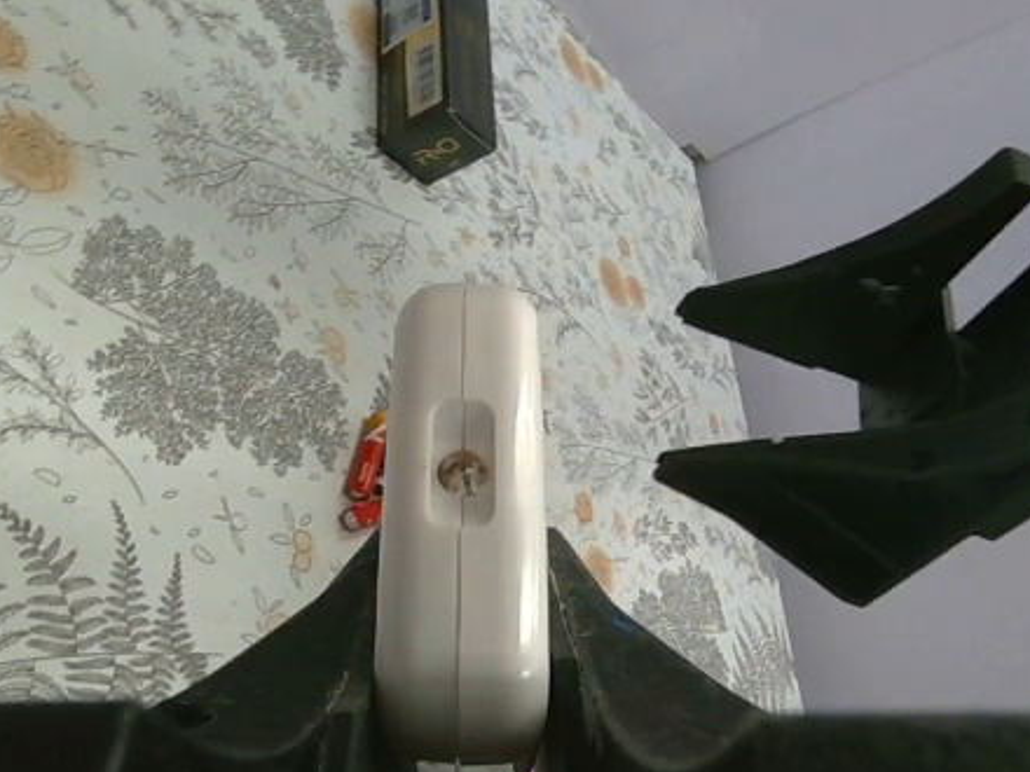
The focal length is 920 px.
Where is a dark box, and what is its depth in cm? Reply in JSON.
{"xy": [438, 125], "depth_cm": 45.7}
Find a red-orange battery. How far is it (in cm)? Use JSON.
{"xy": [354, 492], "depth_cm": 38.0}
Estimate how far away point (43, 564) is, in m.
0.267
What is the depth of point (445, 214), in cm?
51.1
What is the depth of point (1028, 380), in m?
0.259
